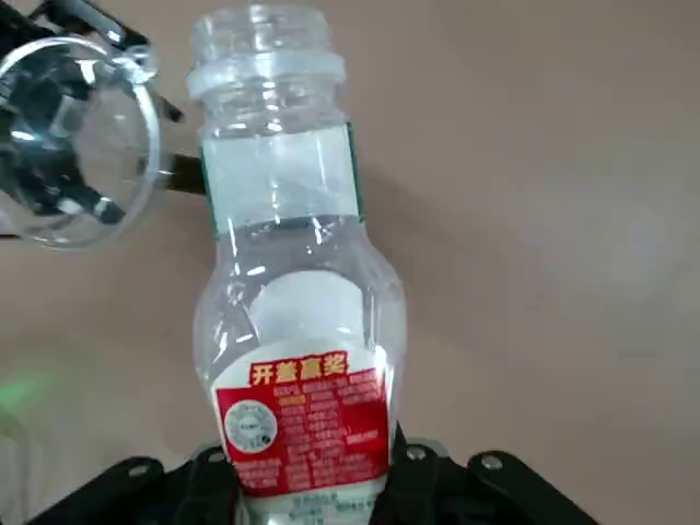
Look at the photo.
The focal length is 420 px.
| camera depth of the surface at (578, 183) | 19.7 in |
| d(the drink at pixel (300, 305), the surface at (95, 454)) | 32.1 in |
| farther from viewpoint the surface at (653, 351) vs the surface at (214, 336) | The surface at (653, 351) |
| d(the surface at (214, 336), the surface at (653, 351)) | 22.1 in |
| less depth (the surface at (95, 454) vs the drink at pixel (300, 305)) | The drink at pixel (300, 305) |
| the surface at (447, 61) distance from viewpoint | 20.6 in |
